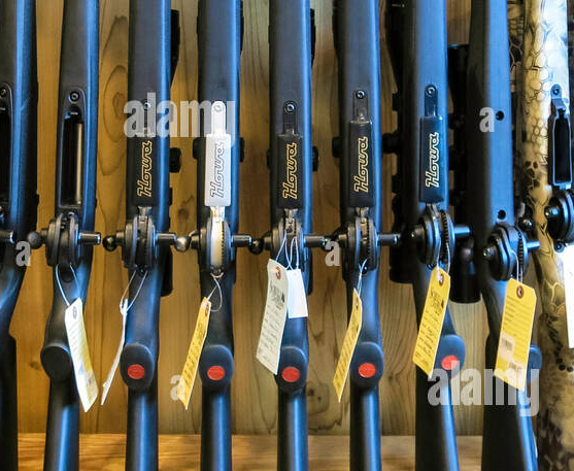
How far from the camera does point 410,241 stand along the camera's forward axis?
1.56m

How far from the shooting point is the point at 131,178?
154 centimetres

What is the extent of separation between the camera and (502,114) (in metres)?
1.59

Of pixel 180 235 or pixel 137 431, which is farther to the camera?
pixel 180 235

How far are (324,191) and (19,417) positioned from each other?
0.65 meters

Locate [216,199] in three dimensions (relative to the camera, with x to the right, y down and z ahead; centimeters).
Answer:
(-10, -5, 152)

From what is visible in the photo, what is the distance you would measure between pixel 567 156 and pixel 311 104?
1.25 ft

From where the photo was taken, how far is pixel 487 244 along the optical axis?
5.07 feet

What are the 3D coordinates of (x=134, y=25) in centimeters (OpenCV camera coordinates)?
(-22, -30, 153)

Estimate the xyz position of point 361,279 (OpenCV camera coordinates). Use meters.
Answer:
(0.10, 0.06, 1.51)

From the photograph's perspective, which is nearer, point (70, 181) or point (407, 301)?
point (70, 181)

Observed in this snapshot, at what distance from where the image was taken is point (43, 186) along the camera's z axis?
183 centimetres

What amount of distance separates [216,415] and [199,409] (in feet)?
1.54

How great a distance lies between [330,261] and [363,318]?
370mm

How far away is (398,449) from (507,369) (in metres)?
0.45

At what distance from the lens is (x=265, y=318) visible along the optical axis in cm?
148

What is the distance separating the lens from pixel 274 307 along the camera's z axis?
1.48 metres

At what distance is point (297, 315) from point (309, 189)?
187 mm

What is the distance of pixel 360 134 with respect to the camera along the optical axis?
154cm

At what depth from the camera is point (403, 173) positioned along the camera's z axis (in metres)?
1.60

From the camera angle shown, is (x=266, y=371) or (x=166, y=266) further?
(x=266, y=371)
